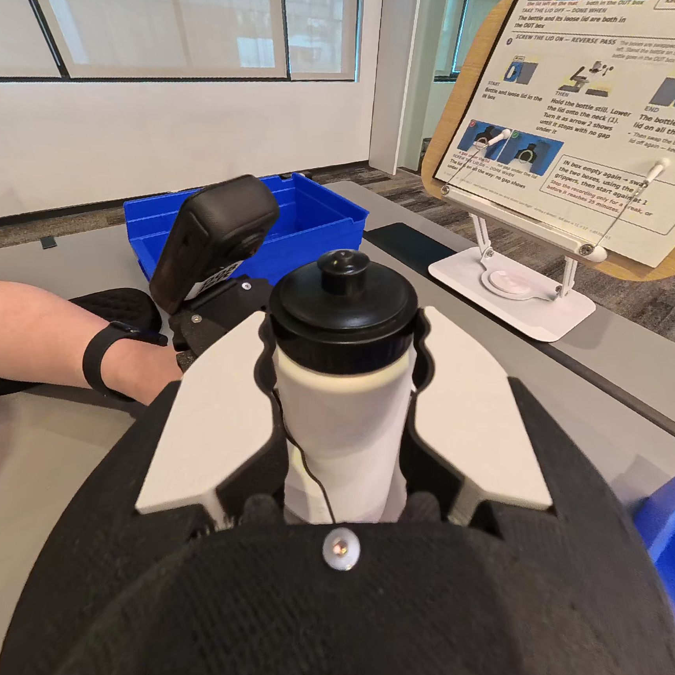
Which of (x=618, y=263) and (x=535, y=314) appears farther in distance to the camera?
(x=535, y=314)

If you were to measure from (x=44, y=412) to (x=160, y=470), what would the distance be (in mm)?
367

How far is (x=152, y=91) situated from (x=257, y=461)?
2.99m

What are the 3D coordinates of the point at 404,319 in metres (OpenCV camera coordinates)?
(0.027, -0.007, 0.125)

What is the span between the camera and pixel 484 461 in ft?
0.22

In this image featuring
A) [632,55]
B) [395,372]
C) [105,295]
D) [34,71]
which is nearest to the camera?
[395,372]

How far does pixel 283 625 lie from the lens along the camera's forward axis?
0.04m

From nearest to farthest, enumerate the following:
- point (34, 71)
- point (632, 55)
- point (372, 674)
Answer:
point (372, 674)
point (632, 55)
point (34, 71)

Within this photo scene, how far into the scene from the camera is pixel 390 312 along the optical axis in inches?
4.85

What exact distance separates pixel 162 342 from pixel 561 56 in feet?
1.69

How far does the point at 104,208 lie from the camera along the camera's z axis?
94.56 inches

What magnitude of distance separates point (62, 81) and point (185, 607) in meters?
2.96

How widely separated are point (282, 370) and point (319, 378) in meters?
0.02

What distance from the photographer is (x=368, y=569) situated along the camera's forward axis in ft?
0.16

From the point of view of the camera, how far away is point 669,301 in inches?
68.92

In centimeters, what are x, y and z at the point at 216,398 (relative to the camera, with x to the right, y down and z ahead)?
(-3.2, 1.6, 8.6)

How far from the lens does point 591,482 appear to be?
0.06 meters

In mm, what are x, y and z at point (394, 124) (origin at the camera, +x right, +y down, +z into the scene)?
(570, -2097, 3026)

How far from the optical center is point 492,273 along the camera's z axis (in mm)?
510

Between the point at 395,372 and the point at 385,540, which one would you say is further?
the point at 395,372

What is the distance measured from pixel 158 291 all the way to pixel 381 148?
12.128 ft

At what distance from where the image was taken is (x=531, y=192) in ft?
1.18

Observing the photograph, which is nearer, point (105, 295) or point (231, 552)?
point (231, 552)
